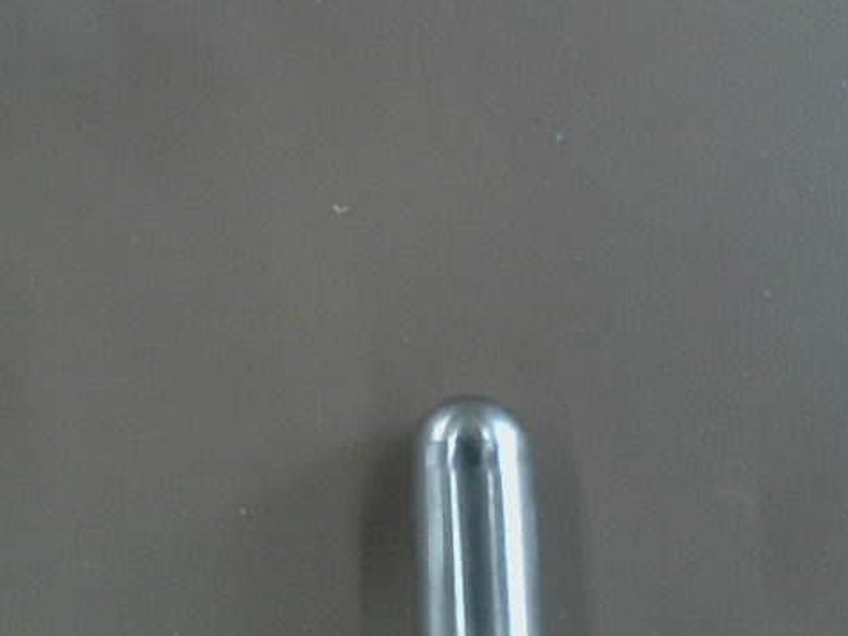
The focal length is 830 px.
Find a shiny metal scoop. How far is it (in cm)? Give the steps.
Pixel: (473, 497)
Edge pixels: (418, 539), (534, 534)
Size in the image = √((534 − 418)² + (539 − 534)²) = 116 px
Real size ≈ 2.3 cm
Distance = focal length × real size ÷ size in the image = 830 × 2.3 ÷ 116 = 16.5 cm
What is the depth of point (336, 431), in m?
0.179
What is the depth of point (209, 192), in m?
0.186
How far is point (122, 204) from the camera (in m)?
0.186
